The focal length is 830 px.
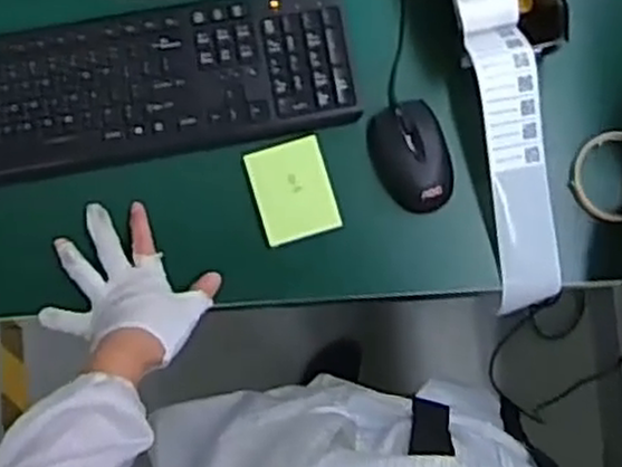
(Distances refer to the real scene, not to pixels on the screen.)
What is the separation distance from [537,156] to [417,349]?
2.745ft

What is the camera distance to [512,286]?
0.80 meters

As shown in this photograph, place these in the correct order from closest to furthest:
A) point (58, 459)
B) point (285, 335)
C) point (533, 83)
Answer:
point (58, 459) < point (533, 83) < point (285, 335)

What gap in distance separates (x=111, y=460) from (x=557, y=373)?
1112 millimetres

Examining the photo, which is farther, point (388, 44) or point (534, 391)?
point (534, 391)

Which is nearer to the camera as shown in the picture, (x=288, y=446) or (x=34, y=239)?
(x=288, y=446)

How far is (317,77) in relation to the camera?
798mm

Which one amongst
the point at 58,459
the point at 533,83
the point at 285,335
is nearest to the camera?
the point at 58,459

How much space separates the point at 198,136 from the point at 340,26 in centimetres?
17.2

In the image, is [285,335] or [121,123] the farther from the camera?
[285,335]

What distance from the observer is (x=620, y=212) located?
811mm

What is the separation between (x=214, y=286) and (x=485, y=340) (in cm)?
90.4

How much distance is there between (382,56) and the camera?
32.21 inches

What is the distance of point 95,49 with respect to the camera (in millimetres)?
794

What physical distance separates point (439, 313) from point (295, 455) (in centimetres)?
100.4

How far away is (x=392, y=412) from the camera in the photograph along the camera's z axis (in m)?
0.67

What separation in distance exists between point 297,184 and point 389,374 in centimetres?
83.2

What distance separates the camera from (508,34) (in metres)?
0.79

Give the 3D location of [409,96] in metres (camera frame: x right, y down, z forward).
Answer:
(0.096, -0.134, 0.816)

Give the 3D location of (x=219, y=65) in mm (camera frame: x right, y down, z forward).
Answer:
(-87, -161, 797)

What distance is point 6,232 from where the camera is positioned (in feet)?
2.61

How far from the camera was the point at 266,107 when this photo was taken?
800mm

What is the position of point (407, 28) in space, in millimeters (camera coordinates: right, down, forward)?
(96, -204, 831)
